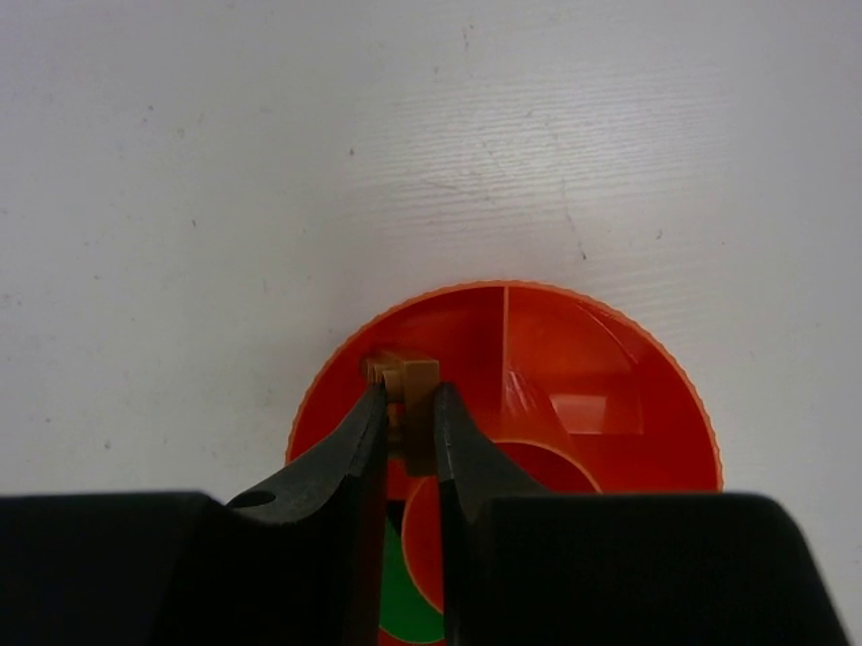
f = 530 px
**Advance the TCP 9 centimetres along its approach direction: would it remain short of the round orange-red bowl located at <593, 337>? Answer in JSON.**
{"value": false}

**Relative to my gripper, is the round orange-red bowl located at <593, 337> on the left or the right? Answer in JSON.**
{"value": "right"}

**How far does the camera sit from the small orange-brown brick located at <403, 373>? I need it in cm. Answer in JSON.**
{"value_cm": 13.7}

